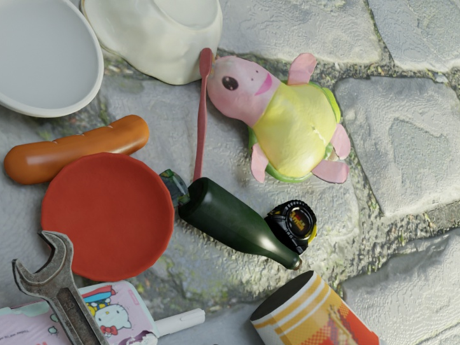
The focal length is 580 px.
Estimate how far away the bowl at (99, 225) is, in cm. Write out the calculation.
Edges: (40, 215), (174, 215)
True size across the line of sight ≈ 13.0 cm
Apparent size = 174 - 40 = 134 px
Depth = focal length × true size / apparent size = 580 × 13.0 / 134 = 56.3 cm
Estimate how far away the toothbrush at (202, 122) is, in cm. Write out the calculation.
Edges: (207, 47), (200, 177)
True size across the line of sight ≈ 15.5 cm
Apparent size = √((207 - 200)² + (177 - 47)²) = 130 px
Depth = focal length × true size / apparent size = 580 × 15.5 / 130 = 69.2 cm
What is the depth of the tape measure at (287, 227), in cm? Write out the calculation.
Edges: (269, 212), (306, 249)
True size across the line of sight ≈ 6.9 cm
Apparent size = √((306 - 269)² + (249 - 212)²) = 52 px
Depth = focal length × true size / apparent size = 580 × 6.9 / 52 = 77.0 cm
